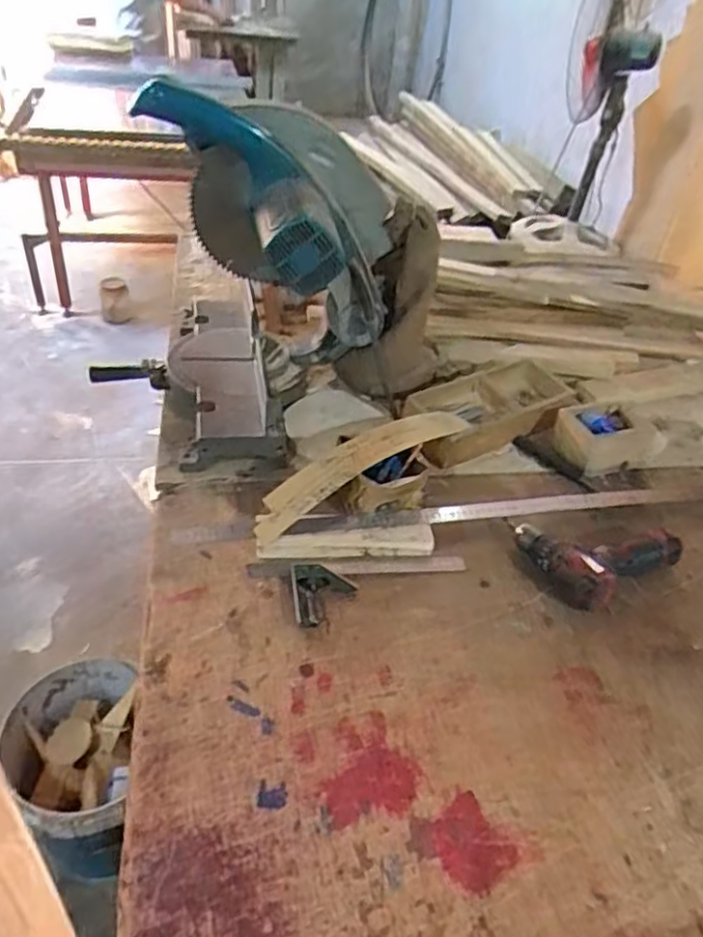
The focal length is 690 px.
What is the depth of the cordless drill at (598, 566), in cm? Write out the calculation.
Edge pixels: (515, 545), (682, 553)
Physical size ~ 22.3 cm
Size in pixels = sqrt((682 - 515)**2 + (553 - 545)**2) = 167 px
Depth = focal length * physical size / size in pixels = 690 * 22.3 / 167 = 92.1 cm
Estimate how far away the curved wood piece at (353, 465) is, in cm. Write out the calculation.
Edge pixels: (255, 541), (461, 417)
Physical size ~ 34.2 cm
Size in pixels = sqrt((461 - 255)**2 + (541 - 417)**2) = 240 px
Depth = focal length * physical size / size in pixels = 690 * 34.2 / 240 = 98.3 cm
